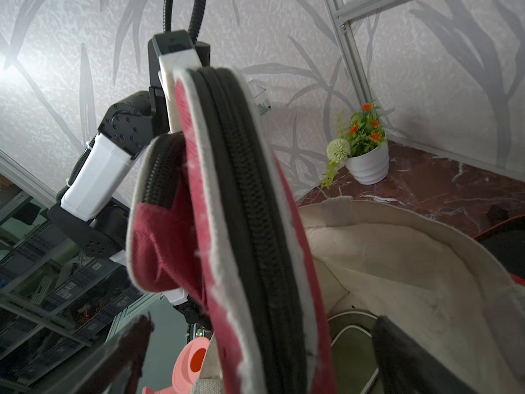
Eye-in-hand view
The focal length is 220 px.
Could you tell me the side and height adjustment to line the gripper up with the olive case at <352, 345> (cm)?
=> right: 16.7 cm and down: 30.9 cm
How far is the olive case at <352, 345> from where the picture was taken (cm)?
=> 39.6 cm
